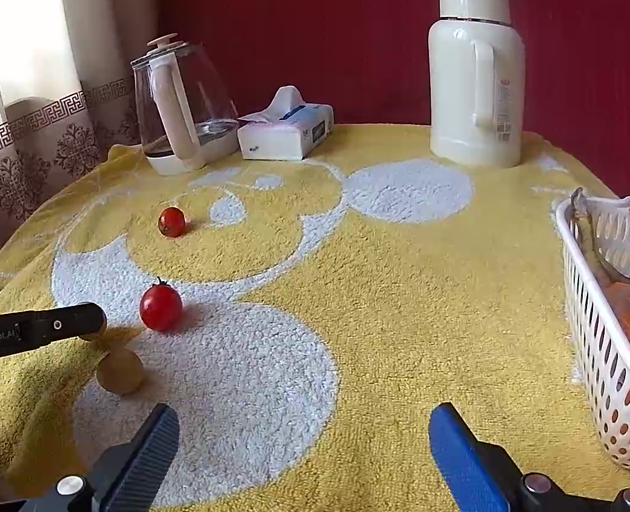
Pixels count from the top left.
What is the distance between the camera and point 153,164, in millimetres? Point 153,164 sits about 519 millimetres away.
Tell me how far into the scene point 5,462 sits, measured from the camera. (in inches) That's 5.3 inches.
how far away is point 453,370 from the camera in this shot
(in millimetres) Around 175 millimetres.
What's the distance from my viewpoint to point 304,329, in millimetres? Maybe 215 millimetres.
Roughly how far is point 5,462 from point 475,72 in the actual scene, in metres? Approximately 0.516 metres.
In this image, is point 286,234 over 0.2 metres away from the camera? Yes.
